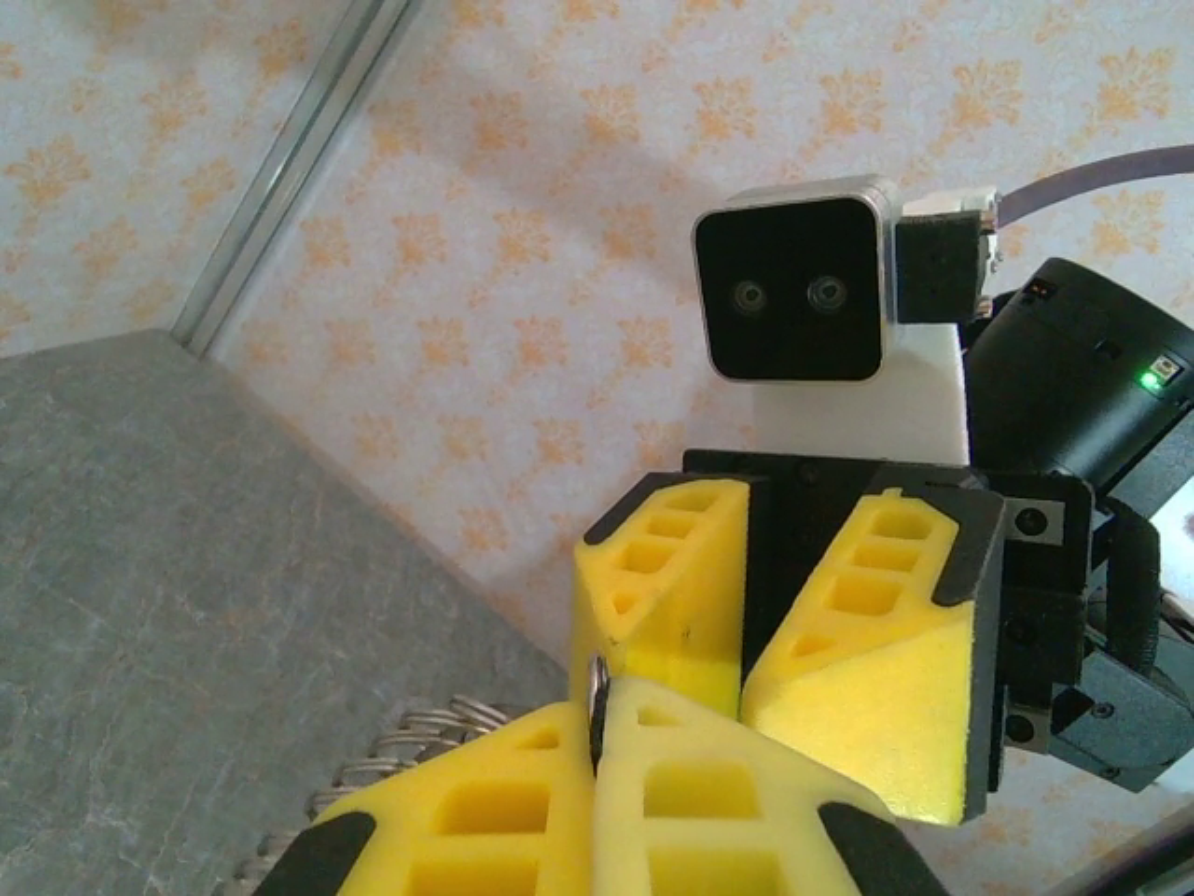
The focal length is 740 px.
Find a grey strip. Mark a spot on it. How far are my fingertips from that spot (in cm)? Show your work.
Where the fingertips would meet: at (597, 721), depth: about 9.4 cm
Grey strip: at (295, 140), depth: about 62.8 cm
Forward = object depth - fingertip depth = 62.8 - 9.4 = 53.4 cm
Right of the fingertips: about -25.3 cm
Down from the fingertips: about -30.1 cm
Total distance = sqrt(forward^2 + right^2 + down^2) = sqrt(53.4^2 + (-25.3)^2 + (-30.1)^2) = 66.3 cm
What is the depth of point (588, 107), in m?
0.595
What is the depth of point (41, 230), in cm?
49.2
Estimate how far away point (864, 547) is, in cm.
13.0
